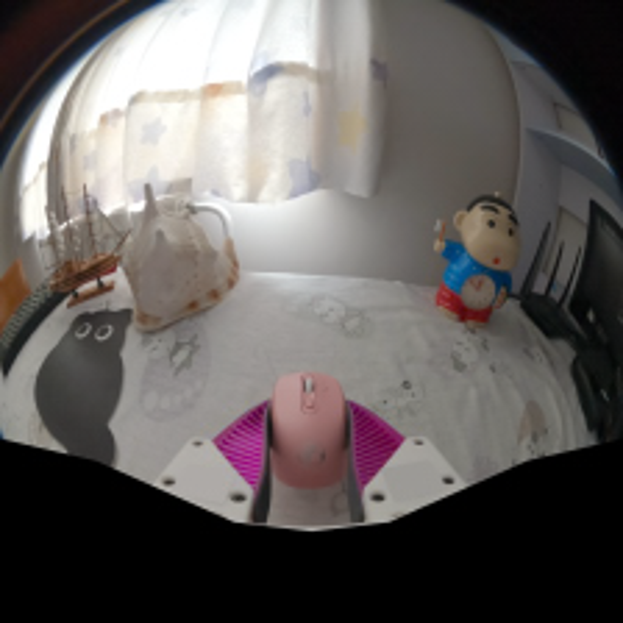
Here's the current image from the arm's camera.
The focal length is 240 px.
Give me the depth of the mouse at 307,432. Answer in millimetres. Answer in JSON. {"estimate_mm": 113}
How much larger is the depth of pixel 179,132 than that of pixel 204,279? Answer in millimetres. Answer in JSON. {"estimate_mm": 106}
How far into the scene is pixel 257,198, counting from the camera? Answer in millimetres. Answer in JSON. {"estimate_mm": 463}
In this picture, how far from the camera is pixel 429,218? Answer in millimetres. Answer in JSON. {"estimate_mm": 601}
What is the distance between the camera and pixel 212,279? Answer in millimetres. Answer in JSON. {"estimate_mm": 353}
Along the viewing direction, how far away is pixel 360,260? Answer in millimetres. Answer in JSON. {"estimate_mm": 690}
